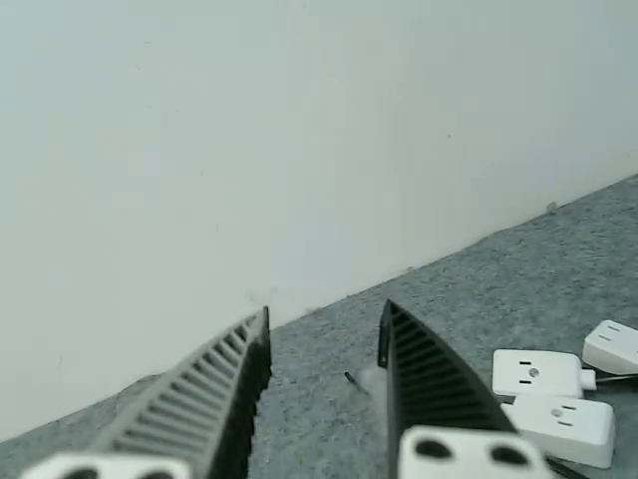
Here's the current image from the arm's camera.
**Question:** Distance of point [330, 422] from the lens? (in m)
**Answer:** 0.320 meters.

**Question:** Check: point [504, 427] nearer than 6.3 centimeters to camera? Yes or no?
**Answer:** no

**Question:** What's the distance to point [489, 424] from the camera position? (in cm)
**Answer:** 8.2 centimeters, roughly.

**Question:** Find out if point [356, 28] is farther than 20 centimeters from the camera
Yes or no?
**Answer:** yes

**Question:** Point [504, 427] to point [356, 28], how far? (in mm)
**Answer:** The distance is about 408 millimeters.

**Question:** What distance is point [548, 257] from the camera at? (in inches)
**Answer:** It's roughly 16.9 inches from the lens.

